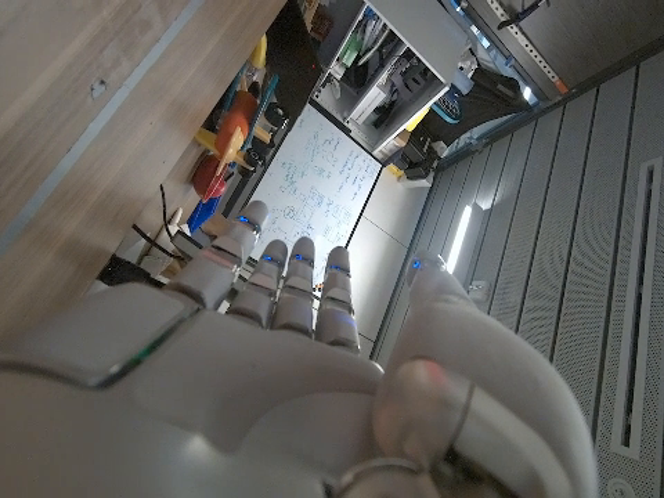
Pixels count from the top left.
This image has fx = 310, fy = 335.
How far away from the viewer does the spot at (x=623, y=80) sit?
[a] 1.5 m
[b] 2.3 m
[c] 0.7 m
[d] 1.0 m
a
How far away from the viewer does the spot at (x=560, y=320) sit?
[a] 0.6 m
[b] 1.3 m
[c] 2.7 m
b
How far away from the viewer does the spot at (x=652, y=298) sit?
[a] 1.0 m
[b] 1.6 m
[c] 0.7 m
a
